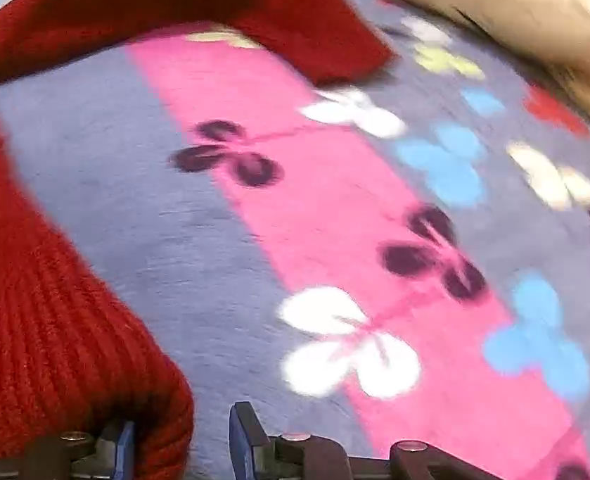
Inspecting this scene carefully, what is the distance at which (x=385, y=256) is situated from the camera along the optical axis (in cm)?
24.4

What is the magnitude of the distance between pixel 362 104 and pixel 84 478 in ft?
0.984

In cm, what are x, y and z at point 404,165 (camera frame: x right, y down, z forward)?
(6.3, -4.3, 29.7)

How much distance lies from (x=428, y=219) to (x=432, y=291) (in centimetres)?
4.7

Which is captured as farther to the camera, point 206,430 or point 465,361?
point 465,361

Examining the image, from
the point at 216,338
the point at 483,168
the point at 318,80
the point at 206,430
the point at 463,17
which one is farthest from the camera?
the point at 463,17

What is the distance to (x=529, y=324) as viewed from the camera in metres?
0.230

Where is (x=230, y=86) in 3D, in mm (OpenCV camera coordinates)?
(-40, -101, 337)

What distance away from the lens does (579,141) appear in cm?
35.4

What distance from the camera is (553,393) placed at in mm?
206

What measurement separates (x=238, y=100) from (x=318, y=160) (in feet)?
0.238

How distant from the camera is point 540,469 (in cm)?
18.1

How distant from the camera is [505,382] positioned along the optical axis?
207 mm

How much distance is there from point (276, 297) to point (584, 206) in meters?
0.216

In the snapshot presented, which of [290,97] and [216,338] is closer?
[216,338]

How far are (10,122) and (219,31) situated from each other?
18.6cm

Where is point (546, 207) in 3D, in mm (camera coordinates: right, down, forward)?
(152, -22, 291)

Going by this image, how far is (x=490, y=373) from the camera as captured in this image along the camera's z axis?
209 mm

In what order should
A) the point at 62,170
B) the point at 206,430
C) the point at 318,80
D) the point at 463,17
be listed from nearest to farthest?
the point at 206,430
the point at 62,170
the point at 318,80
the point at 463,17

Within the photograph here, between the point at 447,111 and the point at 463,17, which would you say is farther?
the point at 463,17

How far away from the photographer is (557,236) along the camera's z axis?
0.905 ft

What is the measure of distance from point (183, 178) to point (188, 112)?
0.063 metres

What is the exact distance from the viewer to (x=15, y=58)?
0.335 m
